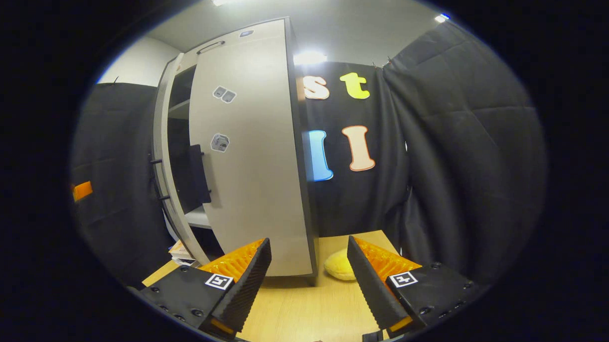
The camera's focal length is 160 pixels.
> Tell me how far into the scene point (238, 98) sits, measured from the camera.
~309 mm
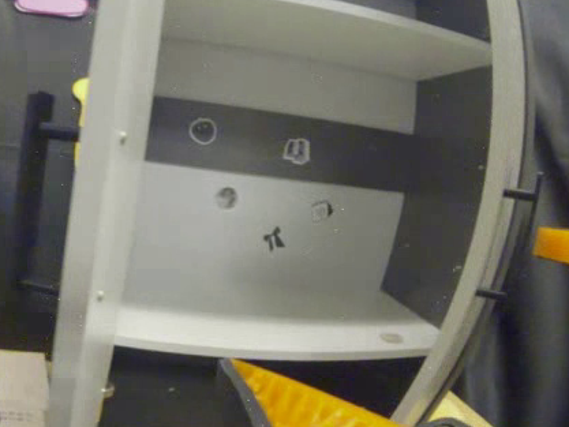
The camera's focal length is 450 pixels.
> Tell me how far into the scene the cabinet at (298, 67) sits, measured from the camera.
~746 mm
